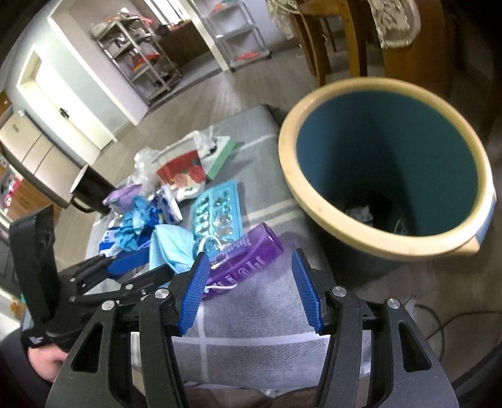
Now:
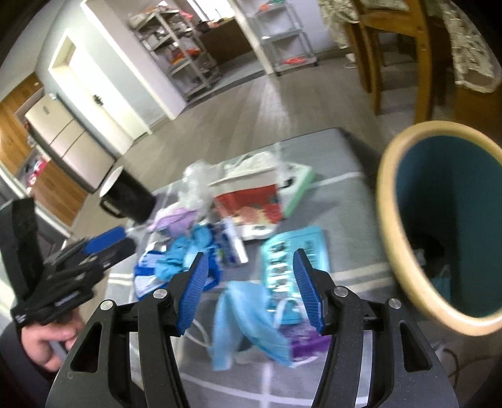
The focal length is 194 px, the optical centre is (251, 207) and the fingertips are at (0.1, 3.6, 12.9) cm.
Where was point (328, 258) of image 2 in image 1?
[242, 202]
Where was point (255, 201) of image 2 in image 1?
[183, 167]
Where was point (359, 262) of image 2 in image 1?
[270, 202]
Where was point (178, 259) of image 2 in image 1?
[129, 227]
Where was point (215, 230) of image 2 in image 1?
[157, 198]
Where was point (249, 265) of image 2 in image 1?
[184, 222]
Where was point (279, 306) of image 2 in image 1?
[200, 244]
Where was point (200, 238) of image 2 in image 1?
[139, 203]
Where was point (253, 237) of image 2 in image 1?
[185, 197]
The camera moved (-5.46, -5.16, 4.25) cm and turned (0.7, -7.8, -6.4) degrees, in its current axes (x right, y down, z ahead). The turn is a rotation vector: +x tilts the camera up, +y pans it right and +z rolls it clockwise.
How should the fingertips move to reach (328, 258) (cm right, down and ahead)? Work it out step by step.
Same point in image 1: (242, 202)
Lens distortion: too large to triangulate
Depth: about 17.5 cm
Right of the camera: about 7.5 cm
Down from the camera: about 5.0 cm
Offset = (right, down, depth) - fingertips = (7.5, 5.0, 17.5) - (0.1, 3.6, 12.9) = (7.4, 1.4, 4.6) cm
Would the fingertips close on that exact spot? no
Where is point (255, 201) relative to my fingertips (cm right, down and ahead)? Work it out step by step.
Same point in image 1: (183, 167)
Lens distortion: too large to triangulate
Depth: about 21.0 cm
Right of the camera = (x - centre x) * depth / focal length = (255 - 251) * 21.0 / 194 = 0.4 cm
Down from the camera = (y - centre y) * depth / focal length = (201 - 207) * 21.0 / 194 = -0.6 cm
Offset = (right, down, depth) - fingertips = (0.4, -0.6, 21.0) - (0.1, 3.6, 12.9) = (0.3, -4.2, 8.1) cm
Would the fingertips close on that exact spot? no
